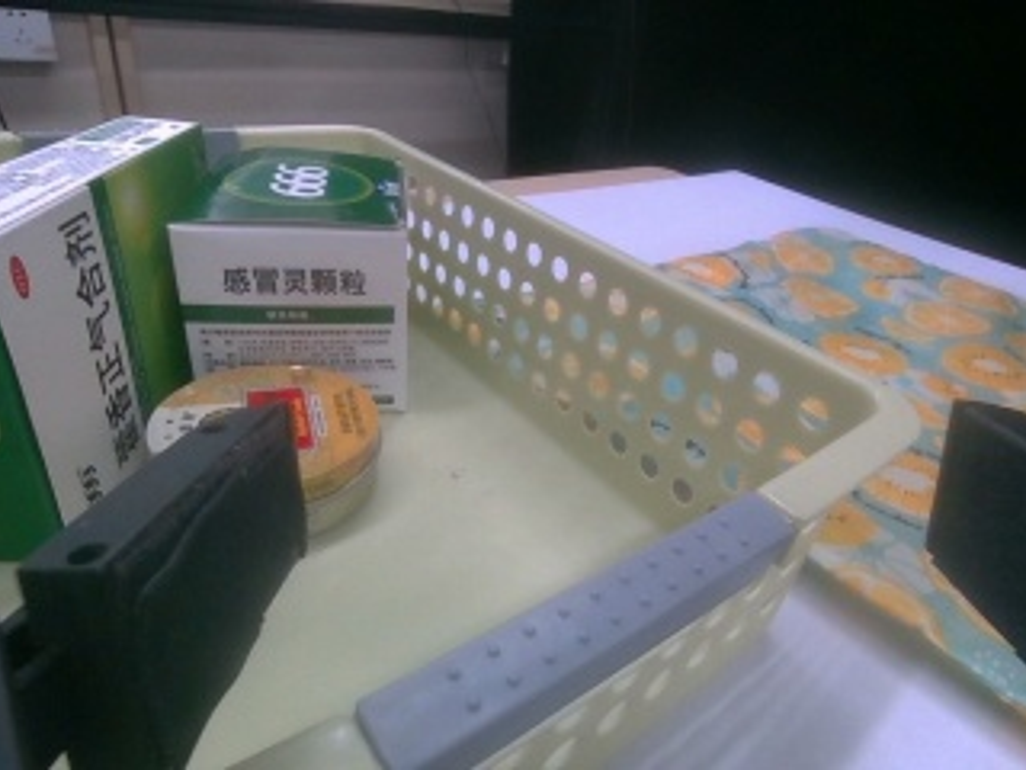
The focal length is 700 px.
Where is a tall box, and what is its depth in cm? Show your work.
Pixel: (293, 239)
Endpoints: (177, 279), (405, 279)
Size in the image = 405 - 177 = 228 px
Real size ≈ 7.4 cm
Distance = focal length · real size / size in the image = 700 · 7.4 / 228 = 22.7 cm
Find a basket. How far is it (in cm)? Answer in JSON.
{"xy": [623, 428], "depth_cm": 23.9}
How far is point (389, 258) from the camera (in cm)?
24.0
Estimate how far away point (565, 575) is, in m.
0.22
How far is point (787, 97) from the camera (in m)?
0.94
